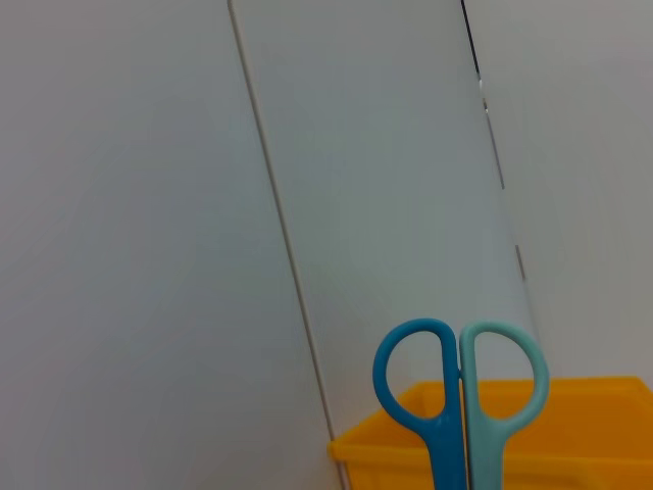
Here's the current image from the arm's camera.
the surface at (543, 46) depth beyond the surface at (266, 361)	284 millimetres.
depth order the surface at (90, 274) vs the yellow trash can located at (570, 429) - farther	The yellow trash can located at (570, 429).
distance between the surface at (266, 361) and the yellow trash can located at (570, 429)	241 millimetres.
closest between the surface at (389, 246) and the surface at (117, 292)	The surface at (117, 292).
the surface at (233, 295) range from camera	410 millimetres.
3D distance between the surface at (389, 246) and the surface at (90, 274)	291 millimetres.
